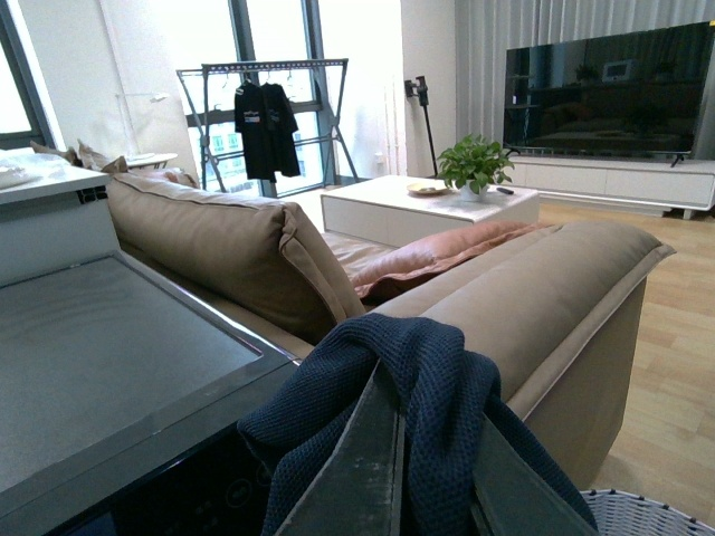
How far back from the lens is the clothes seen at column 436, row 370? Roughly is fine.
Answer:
8 cm
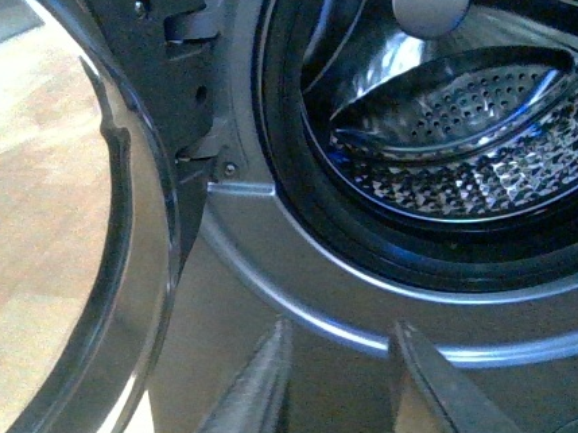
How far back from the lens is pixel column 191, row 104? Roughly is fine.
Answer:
35 cm
